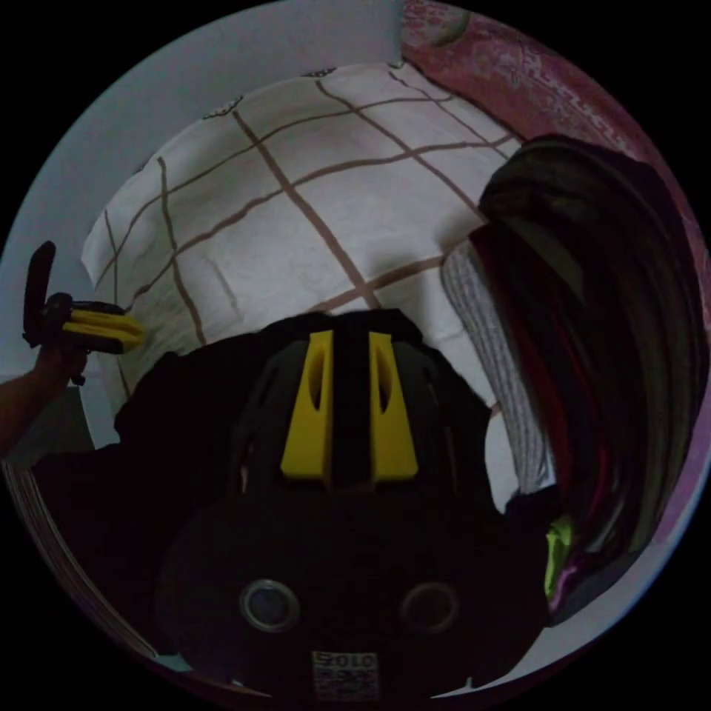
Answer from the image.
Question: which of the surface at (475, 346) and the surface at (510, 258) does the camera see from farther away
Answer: The surface at (475, 346)

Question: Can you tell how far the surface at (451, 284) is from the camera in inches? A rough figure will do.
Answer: Approx. 8 inches

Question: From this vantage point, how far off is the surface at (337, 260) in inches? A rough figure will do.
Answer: Approx. 9 inches

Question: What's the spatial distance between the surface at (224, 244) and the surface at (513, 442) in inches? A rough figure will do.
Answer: Approx. 18 inches

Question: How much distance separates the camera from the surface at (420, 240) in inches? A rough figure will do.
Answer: Approx. 9 inches

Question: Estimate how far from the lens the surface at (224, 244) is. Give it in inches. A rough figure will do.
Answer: Approx. 9 inches

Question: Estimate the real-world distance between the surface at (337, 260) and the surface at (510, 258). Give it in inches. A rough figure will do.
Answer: Approx. 7 inches

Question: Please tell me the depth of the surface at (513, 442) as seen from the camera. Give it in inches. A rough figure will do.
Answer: Approx. 8 inches

